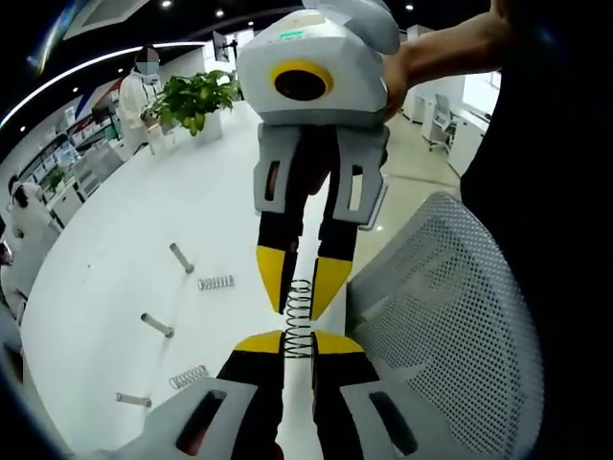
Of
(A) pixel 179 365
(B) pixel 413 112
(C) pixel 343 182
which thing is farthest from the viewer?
(B) pixel 413 112

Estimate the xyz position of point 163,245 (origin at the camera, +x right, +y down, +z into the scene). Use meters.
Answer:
(-0.264, 0.013, 0.324)

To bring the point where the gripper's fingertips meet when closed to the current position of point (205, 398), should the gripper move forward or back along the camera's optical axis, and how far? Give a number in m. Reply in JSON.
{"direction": "back", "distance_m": 0.072}

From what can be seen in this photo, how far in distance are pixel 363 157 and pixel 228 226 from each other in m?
0.291

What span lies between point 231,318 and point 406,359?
0.683 feet

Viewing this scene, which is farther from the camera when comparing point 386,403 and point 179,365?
point 179,365

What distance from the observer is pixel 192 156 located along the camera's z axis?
616 millimetres

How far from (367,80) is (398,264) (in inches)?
6.60

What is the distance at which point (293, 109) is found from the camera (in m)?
0.096

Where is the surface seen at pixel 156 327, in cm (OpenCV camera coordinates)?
(-17.8, 10.9, 18.5)

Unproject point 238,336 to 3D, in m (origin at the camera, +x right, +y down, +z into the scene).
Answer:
(-0.075, 0.118, 0.216)

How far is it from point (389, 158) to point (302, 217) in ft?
8.477

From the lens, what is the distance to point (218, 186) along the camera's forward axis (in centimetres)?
44.4

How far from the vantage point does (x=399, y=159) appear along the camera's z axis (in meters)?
2.240

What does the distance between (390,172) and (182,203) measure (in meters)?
2.153

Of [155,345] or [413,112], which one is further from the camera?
[413,112]

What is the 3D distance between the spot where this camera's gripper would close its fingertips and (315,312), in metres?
0.015

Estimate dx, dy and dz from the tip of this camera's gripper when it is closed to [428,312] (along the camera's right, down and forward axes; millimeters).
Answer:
(109, 7, 30)

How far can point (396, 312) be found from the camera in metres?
0.184

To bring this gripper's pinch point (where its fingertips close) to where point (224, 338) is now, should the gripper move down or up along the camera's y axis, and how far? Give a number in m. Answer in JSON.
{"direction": "down", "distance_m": 0.063}

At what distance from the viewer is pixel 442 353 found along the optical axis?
0.121 m

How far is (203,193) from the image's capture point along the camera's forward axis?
0.431 m

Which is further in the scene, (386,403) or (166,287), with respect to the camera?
(166,287)

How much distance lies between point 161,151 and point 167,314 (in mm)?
881

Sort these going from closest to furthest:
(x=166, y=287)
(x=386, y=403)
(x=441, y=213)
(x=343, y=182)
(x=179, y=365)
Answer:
(x=386, y=403)
(x=343, y=182)
(x=441, y=213)
(x=179, y=365)
(x=166, y=287)

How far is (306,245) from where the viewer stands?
0.308 m

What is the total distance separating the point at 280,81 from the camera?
0.070 m
